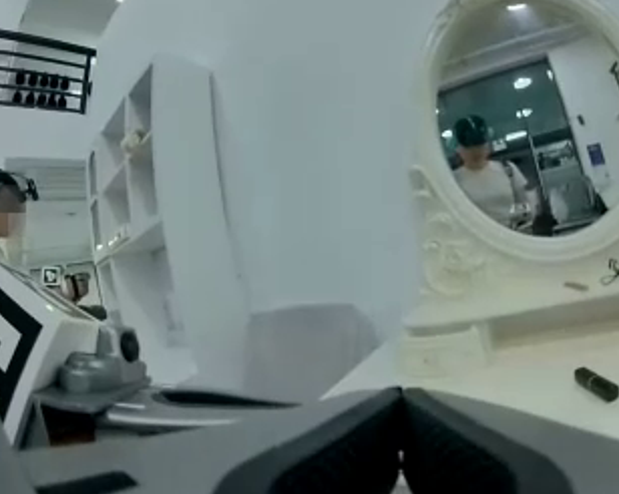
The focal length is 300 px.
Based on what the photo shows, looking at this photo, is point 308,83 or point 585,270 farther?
point 308,83

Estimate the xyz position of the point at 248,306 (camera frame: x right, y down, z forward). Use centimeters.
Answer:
(-23.0, 21.8, 115.9)

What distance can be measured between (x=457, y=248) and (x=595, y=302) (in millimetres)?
312

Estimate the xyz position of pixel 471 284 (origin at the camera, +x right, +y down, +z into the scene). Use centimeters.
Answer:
(34.8, 8.6, 59.3)

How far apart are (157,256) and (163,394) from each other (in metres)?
1.602

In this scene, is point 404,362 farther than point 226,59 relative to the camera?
No

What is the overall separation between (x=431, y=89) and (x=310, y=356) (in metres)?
0.804

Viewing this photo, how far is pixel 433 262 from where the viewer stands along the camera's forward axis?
2.107ft

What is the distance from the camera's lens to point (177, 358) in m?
1.228

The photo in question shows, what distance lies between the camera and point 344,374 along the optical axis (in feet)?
2.656

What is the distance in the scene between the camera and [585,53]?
396 mm

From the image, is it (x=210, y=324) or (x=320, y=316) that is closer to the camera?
(x=320, y=316)

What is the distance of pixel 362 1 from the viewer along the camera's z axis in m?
0.742

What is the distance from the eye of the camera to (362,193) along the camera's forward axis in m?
0.800

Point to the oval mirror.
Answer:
(535, 133)

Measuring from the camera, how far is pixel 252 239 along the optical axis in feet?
3.646

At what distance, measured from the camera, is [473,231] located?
0.568 m

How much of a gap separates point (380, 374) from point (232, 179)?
2.899 ft
